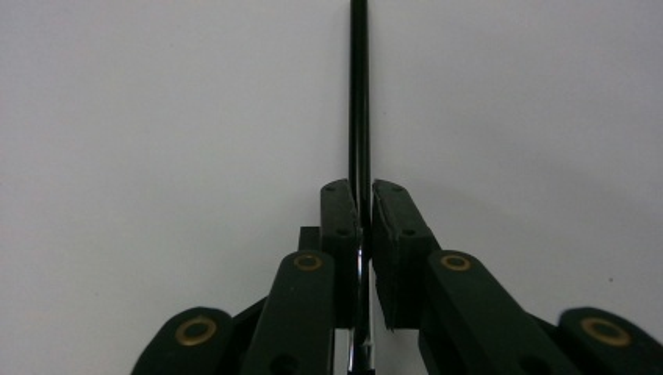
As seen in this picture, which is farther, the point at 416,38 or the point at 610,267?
the point at 416,38

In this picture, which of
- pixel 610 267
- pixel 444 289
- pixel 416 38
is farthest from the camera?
pixel 416 38

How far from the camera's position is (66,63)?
0.476 feet

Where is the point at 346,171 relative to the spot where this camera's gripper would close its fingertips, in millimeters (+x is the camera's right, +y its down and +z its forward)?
(-4, -12, 1)

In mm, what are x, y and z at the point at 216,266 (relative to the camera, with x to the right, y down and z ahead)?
(-40, 28, 118)

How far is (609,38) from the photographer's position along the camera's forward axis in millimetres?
128

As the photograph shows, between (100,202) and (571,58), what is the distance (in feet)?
0.610

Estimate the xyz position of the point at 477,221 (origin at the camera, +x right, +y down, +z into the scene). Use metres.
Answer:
(0.050, 0.012, 0.115)

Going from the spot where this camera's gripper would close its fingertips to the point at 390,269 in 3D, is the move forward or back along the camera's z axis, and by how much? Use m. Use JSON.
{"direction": "back", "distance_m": 0.035}

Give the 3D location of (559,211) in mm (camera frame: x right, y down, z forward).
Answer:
(77, 8, 114)

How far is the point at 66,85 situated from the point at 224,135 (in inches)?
2.96

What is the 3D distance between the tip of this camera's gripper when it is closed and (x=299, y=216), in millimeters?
22

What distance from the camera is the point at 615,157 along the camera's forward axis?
11.7 centimetres

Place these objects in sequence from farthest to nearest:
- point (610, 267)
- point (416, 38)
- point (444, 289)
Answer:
1. point (416, 38)
2. point (610, 267)
3. point (444, 289)

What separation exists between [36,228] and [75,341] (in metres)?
0.045

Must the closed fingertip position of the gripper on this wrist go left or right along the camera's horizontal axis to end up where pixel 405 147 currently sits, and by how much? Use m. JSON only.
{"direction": "right", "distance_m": 0.018}

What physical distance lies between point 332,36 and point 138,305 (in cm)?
12.4

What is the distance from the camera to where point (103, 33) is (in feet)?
0.484

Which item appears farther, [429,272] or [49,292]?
[49,292]

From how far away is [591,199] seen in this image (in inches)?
4.48

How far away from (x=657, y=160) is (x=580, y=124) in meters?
0.026

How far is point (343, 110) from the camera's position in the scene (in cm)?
12.9

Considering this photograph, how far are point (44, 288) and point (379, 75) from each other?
0.476 ft

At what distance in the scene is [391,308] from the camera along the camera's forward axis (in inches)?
3.00

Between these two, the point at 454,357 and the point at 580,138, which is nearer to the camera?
the point at 454,357

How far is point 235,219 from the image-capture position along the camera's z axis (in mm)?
122

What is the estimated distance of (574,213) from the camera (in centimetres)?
11.3
